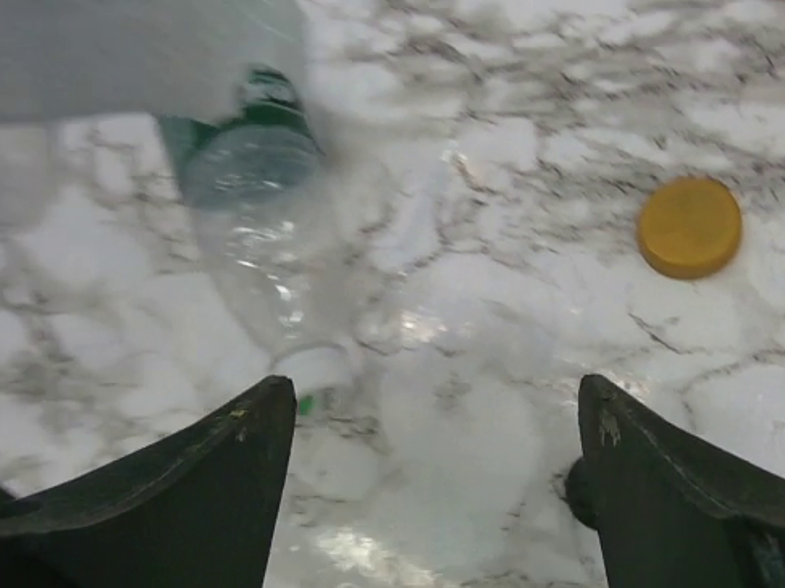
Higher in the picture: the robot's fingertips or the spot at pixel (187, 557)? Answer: The robot's fingertips are higher in the picture.
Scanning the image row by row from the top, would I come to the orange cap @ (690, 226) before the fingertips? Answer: Yes.
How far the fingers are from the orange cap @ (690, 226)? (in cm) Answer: That's about 14.5 cm.
